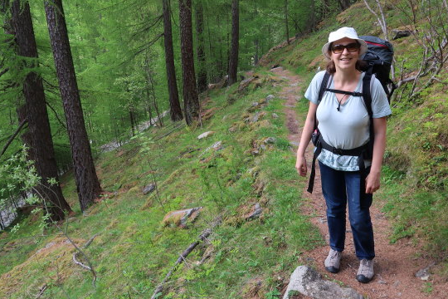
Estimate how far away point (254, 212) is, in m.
4.285
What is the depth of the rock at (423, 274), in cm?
272.1
